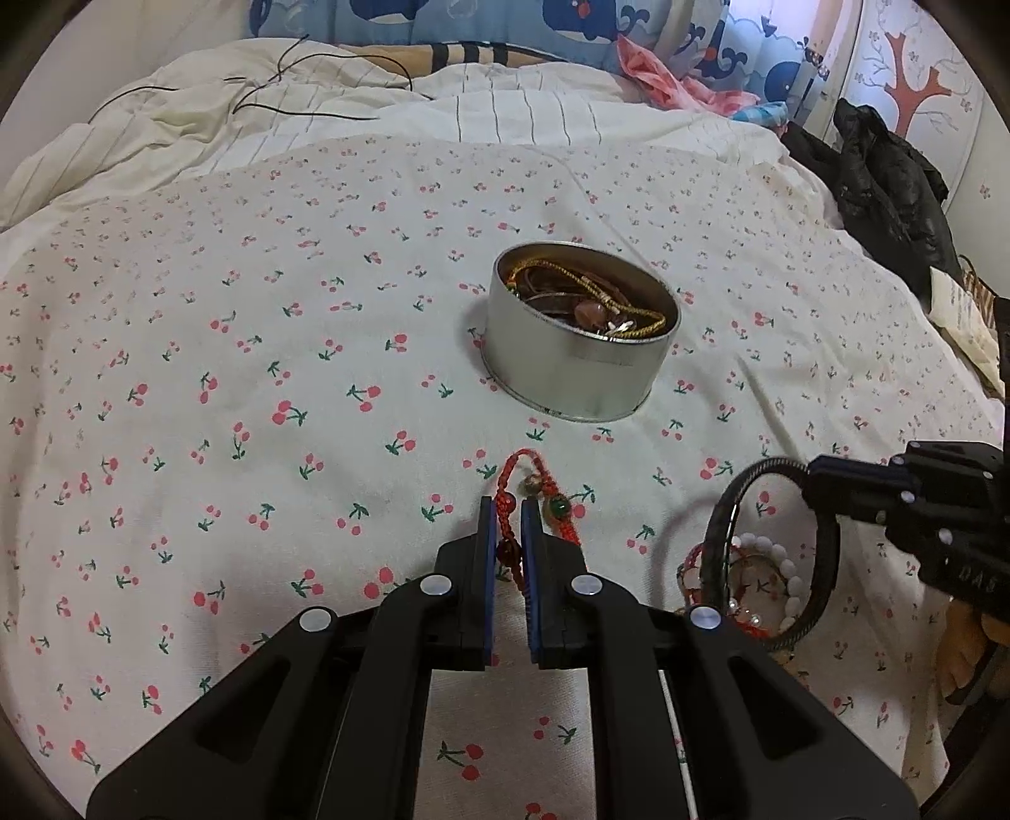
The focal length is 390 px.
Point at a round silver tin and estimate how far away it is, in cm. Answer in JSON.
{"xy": [581, 340], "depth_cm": 15.1}
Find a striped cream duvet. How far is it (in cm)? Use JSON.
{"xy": [441, 106], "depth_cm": 42.8}
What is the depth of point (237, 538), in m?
0.12
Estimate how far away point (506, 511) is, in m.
0.14
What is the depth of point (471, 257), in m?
0.25
